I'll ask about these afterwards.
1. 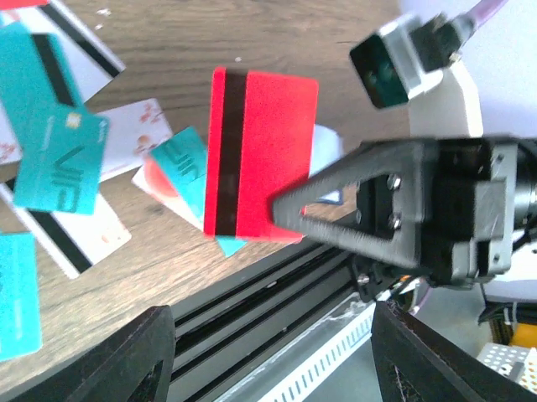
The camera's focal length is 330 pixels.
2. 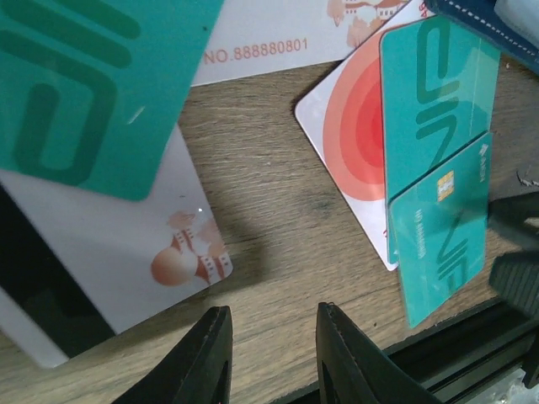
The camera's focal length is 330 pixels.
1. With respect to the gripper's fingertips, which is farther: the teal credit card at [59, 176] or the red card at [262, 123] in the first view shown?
the teal credit card
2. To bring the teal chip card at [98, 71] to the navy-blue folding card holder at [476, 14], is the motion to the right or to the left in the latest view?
right
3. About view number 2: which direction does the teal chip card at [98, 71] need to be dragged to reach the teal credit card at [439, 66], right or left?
right
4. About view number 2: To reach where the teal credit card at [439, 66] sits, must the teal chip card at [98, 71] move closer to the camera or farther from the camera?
farther
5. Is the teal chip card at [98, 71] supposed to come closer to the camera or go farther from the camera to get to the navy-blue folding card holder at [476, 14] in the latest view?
farther
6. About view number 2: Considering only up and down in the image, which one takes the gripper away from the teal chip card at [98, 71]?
down
